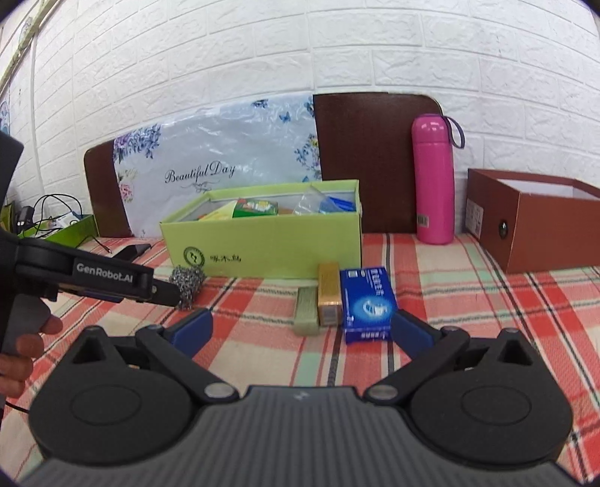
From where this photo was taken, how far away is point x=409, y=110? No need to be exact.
It's roughly 16 in from the lens.
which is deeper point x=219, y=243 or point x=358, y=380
Point x=219, y=243 is the more distant one.
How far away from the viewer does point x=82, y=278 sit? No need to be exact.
The depth is 4 in.
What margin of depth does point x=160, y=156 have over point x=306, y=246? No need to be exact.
7 in more distance.
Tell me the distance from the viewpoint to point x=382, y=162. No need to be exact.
17 in.
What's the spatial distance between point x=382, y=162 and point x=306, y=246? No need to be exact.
Around 8 in, point to point.
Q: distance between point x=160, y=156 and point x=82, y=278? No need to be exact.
About 19 in, straight-line.
